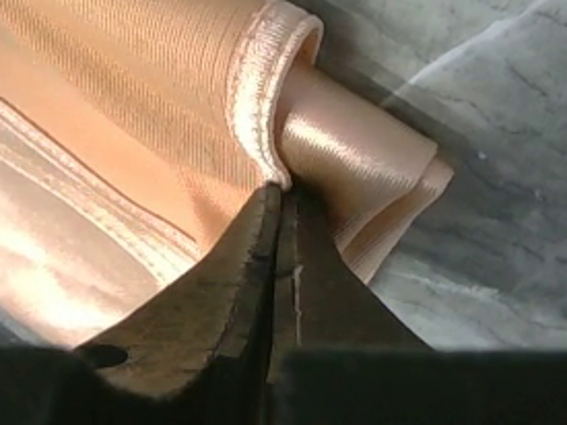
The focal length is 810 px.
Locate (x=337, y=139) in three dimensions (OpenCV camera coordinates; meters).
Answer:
(0.008, -0.011, 0.120)

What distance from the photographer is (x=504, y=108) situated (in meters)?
0.11

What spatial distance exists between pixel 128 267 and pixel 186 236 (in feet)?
0.12

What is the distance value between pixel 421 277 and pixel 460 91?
0.154ft

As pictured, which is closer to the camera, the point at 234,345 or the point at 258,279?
the point at 234,345

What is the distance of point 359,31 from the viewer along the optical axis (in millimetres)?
117

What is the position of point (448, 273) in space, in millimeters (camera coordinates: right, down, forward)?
(30, 11, 147)

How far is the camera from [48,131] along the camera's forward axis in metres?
0.18

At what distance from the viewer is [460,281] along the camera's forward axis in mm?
146

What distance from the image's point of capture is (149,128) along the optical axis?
0.15m

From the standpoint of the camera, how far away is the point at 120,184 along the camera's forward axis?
0.18 meters

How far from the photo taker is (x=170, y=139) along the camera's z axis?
0.14m

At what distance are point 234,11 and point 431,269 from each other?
6.1cm

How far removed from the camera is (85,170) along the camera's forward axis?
0.603 ft

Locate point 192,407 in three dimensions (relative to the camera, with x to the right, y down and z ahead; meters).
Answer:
(-0.005, 0.012, 0.051)

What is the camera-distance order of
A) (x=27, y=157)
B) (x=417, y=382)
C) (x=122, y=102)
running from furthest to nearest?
(x=27, y=157)
(x=122, y=102)
(x=417, y=382)

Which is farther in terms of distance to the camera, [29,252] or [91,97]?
[29,252]

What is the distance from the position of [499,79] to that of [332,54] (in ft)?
0.09

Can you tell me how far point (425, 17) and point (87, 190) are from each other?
0.348ft

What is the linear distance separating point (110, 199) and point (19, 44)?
0.04m

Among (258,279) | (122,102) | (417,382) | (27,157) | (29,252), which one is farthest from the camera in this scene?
(29,252)

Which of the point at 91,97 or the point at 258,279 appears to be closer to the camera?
the point at 258,279

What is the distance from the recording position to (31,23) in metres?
0.14
